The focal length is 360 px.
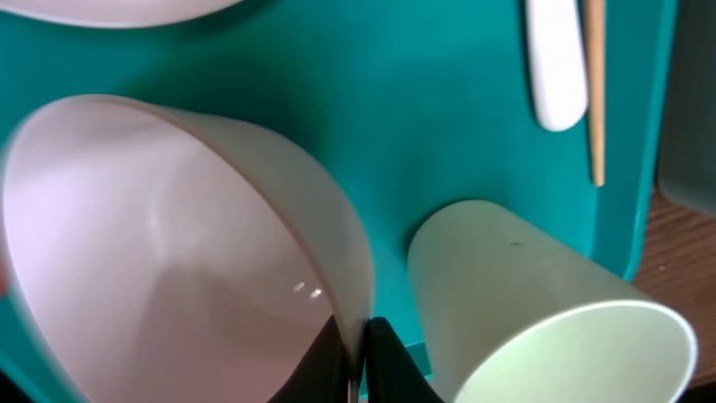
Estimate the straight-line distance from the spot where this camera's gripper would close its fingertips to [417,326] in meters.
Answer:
0.117

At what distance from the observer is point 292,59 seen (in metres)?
0.134

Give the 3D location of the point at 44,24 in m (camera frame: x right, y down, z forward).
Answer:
(-0.104, -0.059, 0.119)

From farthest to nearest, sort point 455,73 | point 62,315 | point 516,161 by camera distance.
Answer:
point 516,161
point 455,73
point 62,315

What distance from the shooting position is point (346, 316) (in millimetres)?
77

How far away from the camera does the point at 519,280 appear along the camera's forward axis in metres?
0.108

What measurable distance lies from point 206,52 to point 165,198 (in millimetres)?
55

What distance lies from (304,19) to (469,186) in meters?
0.099

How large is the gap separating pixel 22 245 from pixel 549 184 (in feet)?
0.672

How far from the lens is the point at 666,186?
17.9 centimetres

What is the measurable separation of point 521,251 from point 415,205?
5.6 cm

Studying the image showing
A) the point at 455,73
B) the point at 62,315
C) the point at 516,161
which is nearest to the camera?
the point at 62,315

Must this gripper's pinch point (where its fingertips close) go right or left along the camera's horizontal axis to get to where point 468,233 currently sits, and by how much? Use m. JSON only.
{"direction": "right", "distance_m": 0.044}

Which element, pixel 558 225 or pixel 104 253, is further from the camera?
pixel 558 225

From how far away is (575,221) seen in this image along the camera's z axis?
0.607 feet

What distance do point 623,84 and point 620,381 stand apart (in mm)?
115

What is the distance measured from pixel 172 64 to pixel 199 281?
82 millimetres

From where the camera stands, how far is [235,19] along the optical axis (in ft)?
0.414

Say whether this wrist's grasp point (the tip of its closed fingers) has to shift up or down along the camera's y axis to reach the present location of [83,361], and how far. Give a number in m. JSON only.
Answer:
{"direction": "down", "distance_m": 0.019}

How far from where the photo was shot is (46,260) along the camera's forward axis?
11.4 centimetres

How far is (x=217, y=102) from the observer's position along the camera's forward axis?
5.40 inches

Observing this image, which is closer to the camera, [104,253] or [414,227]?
[104,253]

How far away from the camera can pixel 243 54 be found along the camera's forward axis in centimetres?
13.1

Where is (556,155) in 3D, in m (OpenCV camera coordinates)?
(0.091, -0.022, 0.167)

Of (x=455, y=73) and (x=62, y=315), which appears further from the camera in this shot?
(x=455, y=73)

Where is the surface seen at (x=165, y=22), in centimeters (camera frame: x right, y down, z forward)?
(-5.6, -5.2, 10.5)

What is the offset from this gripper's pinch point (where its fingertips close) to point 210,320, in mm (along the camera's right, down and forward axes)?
(-56, 12, 45)
